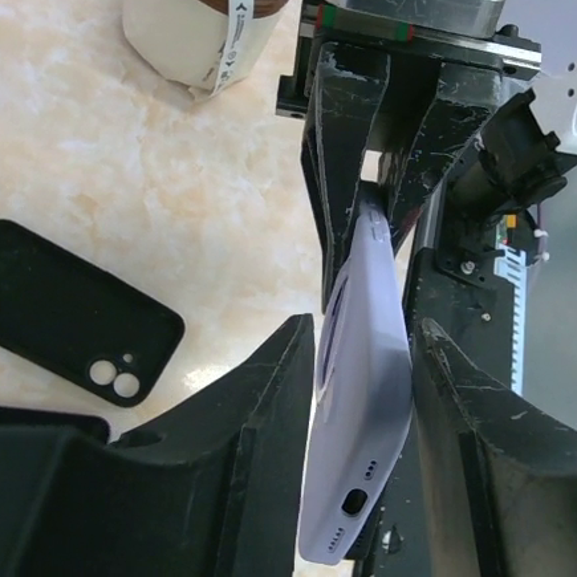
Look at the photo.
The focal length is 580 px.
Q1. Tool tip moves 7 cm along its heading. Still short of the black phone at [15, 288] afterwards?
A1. Yes.

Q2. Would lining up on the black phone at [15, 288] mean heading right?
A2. No.

